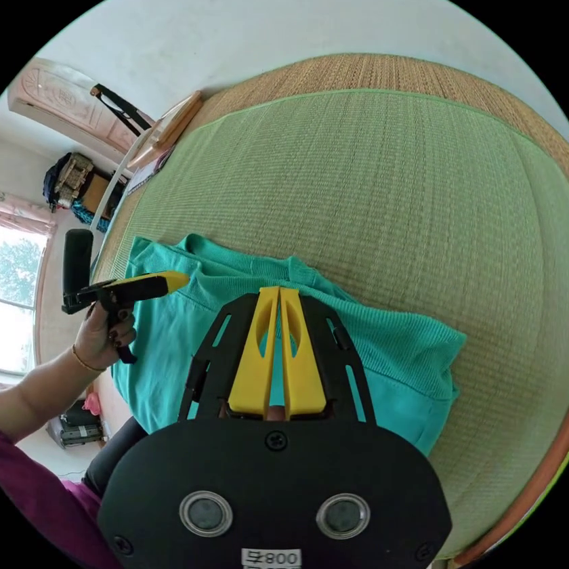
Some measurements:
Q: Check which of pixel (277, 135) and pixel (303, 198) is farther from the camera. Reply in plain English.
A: Between pixel (277, 135) and pixel (303, 198), the more distant from the lens is pixel (277, 135).
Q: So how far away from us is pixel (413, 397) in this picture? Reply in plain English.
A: The photo places pixel (413, 397) at a depth of 5.7 in.
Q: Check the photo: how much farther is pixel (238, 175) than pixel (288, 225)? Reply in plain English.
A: Compared with pixel (288, 225), pixel (238, 175) is farther from the lens by 3.2 in.
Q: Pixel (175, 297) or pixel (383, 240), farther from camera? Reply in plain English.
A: Measured from the camera, the farther of pixel (175, 297) and pixel (383, 240) is pixel (175, 297).
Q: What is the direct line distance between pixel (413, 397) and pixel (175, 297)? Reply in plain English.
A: Between pixel (413, 397) and pixel (175, 297), the distance is 16.3 in.
